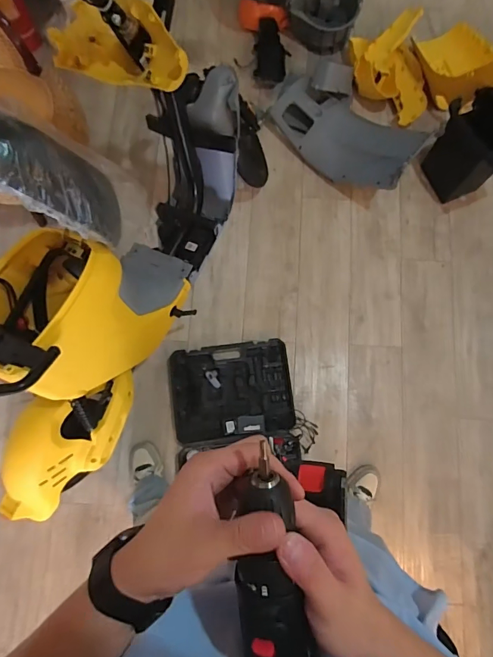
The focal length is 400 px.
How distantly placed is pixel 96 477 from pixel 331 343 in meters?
0.946

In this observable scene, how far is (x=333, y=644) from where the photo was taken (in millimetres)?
252

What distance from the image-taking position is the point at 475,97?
4.402ft

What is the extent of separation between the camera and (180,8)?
1.685 m

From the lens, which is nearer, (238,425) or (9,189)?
(9,189)

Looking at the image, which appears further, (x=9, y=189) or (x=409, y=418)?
(x=409, y=418)

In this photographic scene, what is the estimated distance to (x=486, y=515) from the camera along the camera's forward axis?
1.376 m

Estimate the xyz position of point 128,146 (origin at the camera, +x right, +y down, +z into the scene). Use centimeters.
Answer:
(-45.8, -71.2, 160.0)

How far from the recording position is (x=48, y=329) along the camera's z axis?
0.828 meters

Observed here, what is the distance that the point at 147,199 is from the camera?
1531 mm

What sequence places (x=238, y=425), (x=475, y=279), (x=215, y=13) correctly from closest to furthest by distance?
1. (x=238, y=425)
2. (x=475, y=279)
3. (x=215, y=13)

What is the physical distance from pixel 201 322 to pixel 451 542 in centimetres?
118.8

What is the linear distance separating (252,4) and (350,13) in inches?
15.32

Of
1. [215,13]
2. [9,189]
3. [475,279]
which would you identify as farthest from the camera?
[215,13]

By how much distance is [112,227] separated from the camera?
0.857 metres

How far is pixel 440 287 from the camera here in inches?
59.20

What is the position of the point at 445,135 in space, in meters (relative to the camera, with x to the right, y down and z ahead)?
(0.694, -0.673, 1.384)

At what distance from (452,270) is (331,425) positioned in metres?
0.754

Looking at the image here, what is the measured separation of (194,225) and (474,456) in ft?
4.167

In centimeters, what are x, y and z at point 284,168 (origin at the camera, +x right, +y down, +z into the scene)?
(15.0, -62.6, 157.3)

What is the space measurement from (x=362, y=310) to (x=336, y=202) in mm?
433

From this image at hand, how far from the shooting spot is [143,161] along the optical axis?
1.597 metres

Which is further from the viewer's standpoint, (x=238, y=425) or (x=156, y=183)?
(x=156, y=183)
